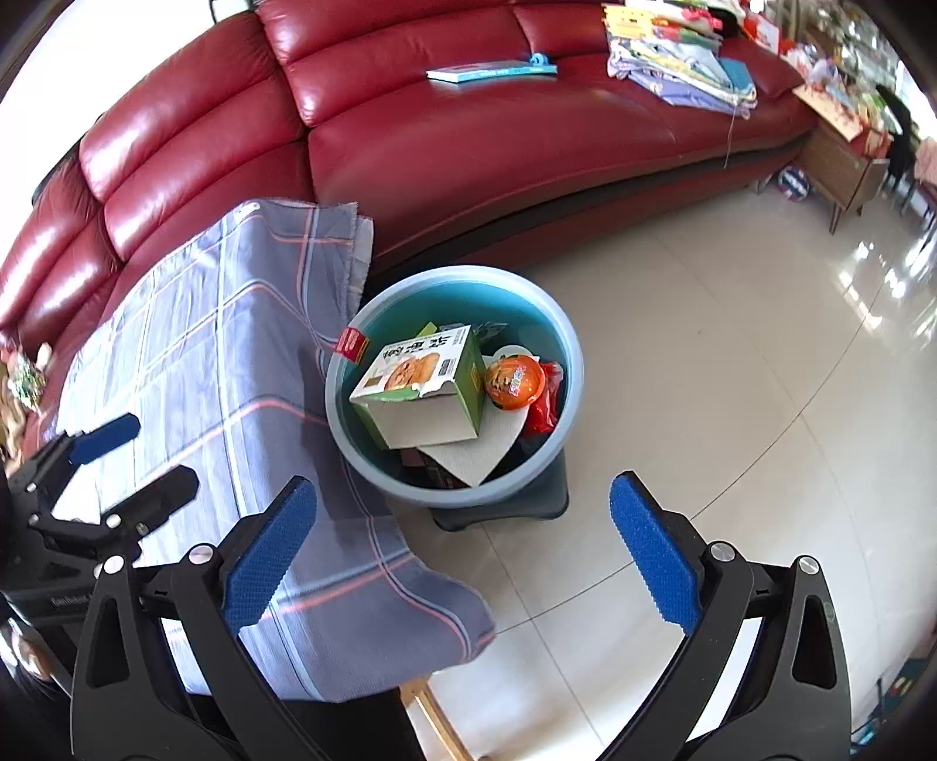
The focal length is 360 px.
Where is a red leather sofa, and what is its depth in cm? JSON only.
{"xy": [498, 135], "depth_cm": 51.9}
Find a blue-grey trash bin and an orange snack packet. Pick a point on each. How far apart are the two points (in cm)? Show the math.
Blue-grey trash bin: pixel (561, 339), depth ~ 30.9 cm
Orange snack packet: pixel (516, 381), depth ~ 30.2 cm
Offset across the image ~ 5.6 cm
Depth offset = 30.9 - 30.2 = 0.7 cm
Distance = sqrt(offset across the image**2 + depth offset**2) = sqrt(5.6**2 + 0.7**2) = 5.6 cm
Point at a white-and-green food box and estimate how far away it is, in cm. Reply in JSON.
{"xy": [427, 381], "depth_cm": 27.1}
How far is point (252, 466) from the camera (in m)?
0.241
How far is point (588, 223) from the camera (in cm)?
69.4
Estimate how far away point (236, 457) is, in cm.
24.7
